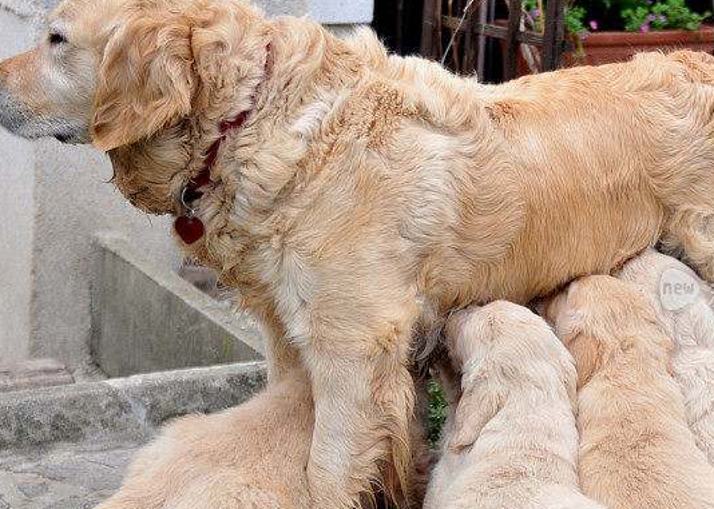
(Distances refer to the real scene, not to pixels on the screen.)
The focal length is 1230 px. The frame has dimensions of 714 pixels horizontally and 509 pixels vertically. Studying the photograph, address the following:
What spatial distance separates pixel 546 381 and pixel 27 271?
3172mm

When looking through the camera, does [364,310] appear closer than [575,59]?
Yes

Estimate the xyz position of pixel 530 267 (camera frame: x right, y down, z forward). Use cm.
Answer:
(58, 4, 409)

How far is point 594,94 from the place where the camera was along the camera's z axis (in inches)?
165

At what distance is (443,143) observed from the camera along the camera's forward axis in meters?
3.87

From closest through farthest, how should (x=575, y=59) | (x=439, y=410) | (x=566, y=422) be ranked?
(x=566, y=422) → (x=439, y=410) → (x=575, y=59)

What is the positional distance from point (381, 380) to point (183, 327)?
1893mm

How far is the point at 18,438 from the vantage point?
15.1 feet

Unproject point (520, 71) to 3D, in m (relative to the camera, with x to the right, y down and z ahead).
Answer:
(0.96, -1.07, 7.17)

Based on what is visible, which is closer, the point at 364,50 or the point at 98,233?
the point at 364,50

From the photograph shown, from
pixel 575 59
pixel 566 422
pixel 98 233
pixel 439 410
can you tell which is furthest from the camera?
pixel 575 59

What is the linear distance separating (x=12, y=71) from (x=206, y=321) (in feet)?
5.59

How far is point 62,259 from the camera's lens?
5.97m

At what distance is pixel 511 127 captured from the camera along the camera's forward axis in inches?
160

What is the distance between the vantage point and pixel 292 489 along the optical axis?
12.2 ft

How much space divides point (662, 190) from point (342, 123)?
1159 mm

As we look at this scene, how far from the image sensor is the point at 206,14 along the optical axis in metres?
3.75

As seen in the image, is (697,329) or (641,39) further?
(641,39)

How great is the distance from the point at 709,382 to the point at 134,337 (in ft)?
9.57

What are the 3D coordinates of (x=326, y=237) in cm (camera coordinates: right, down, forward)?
(-9, -5, 370)

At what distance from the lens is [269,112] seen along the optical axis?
375 cm

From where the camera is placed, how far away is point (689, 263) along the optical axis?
13.9 ft

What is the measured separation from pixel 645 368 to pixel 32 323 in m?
3.36
